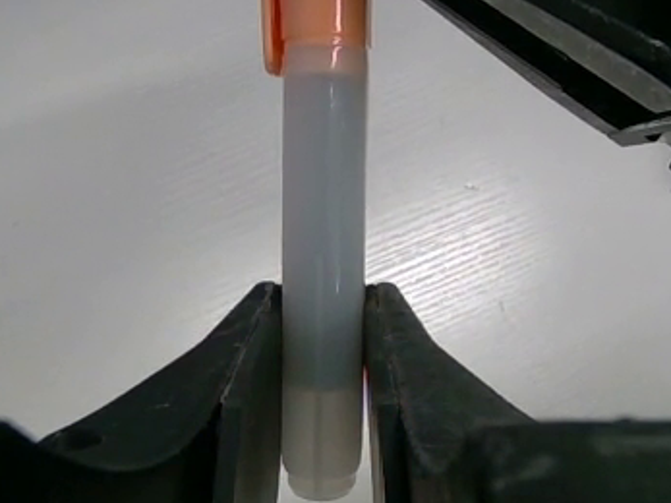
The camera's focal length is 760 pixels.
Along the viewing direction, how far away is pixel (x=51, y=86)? 40.2 cm
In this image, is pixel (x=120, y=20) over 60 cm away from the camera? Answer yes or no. no
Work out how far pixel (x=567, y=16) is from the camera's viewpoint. 9.9 cm
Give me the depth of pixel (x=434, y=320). 36.8 cm
